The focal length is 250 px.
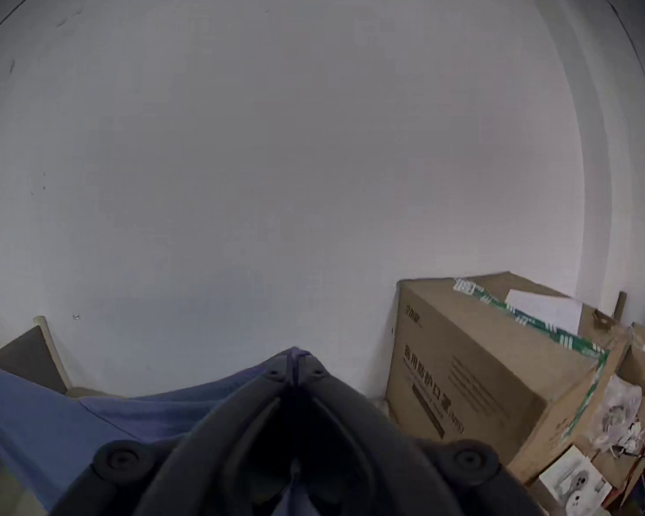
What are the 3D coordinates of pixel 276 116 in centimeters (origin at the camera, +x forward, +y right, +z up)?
(64.1, -12.6, 41.3)

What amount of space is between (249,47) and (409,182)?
670mm

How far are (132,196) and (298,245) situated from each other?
1.840ft

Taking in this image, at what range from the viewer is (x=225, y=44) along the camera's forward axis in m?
0.557

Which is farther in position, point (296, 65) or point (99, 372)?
point (99, 372)

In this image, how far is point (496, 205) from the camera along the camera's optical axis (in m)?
0.789

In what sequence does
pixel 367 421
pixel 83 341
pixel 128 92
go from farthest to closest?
pixel 83 341 > pixel 128 92 > pixel 367 421

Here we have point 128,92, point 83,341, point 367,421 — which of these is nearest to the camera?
point 367,421

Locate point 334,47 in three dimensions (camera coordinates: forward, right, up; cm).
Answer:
(61.2, 5.8, 67.0)

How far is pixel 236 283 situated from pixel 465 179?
0.838 m

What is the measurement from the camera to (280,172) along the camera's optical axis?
67.8 cm

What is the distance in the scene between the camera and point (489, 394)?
1.180 ft

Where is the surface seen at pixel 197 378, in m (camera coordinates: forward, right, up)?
(0.765, -0.447, -0.448)

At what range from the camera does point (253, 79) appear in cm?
60.3

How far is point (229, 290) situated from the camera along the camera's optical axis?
2.373ft

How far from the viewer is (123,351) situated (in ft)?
2.291

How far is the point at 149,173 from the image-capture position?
608 millimetres

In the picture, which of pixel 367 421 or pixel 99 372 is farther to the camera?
pixel 99 372

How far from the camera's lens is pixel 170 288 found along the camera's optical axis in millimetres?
690

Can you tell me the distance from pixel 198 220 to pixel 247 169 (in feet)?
0.686

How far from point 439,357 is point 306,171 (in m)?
0.618

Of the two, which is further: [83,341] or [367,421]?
[83,341]

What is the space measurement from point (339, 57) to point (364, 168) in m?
0.382
